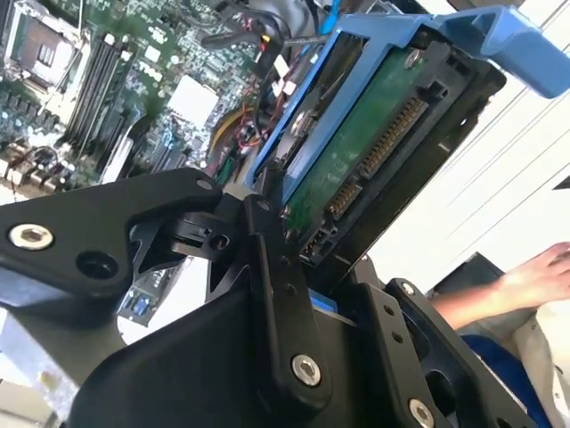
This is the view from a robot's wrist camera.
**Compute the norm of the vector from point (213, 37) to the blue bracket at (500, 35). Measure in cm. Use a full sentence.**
The real-world distance between point (213, 37) and the blue bracket at (500, 35) is approximately 35.9 cm.

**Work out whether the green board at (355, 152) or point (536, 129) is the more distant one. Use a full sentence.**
Given the green board at (355, 152) and point (536, 129), the farther one from the lens is point (536, 129).

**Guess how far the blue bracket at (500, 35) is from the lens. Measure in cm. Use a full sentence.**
The depth of the blue bracket at (500, 35) is 7.8 cm.

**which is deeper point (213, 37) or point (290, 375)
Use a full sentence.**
Between point (290, 375) and point (213, 37), the one that lies farther from the camera is point (213, 37).

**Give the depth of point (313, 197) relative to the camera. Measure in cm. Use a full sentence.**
From where the picture was taken, point (313, 197) is about 12.3 cm away.

